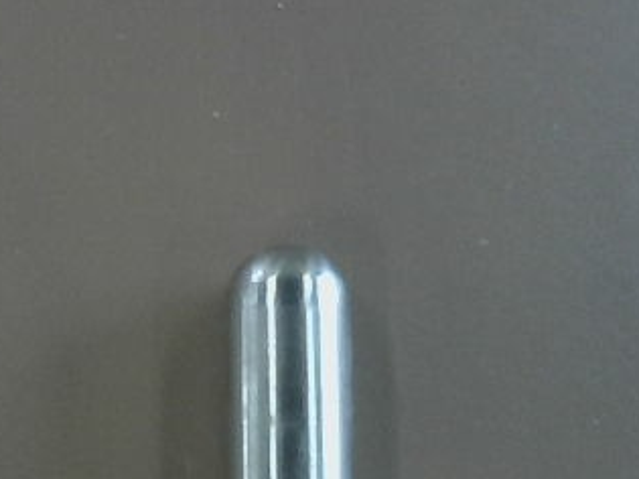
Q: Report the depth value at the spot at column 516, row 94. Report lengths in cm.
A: 20.9 cm
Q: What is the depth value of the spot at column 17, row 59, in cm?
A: 19.5 cm
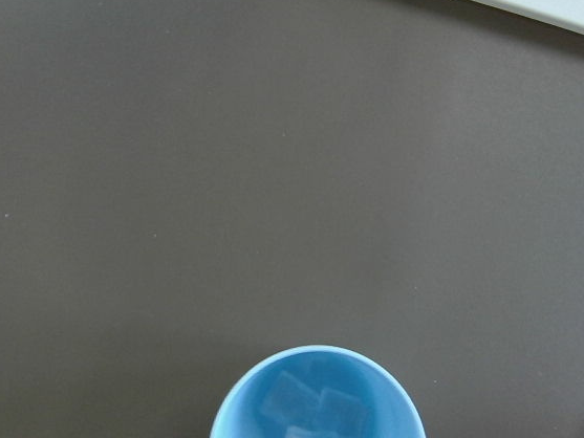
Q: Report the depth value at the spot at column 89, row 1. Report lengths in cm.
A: 29.0 cm
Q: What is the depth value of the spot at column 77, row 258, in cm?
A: 26.3 cm
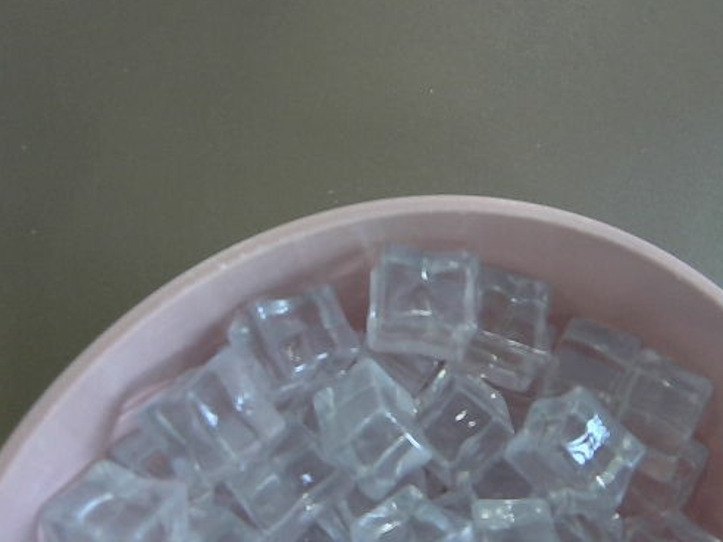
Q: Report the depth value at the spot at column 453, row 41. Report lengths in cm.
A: 25.2 cm
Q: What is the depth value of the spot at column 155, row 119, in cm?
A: 23.3 cm
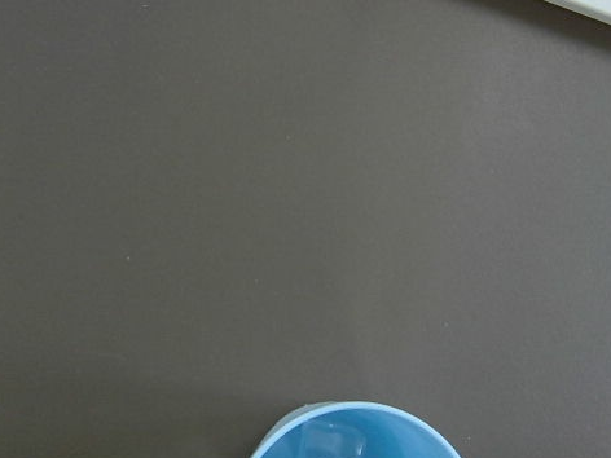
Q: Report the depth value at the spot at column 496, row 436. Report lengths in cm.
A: 26.7 cm
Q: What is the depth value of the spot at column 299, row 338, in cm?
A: 26.5 cm
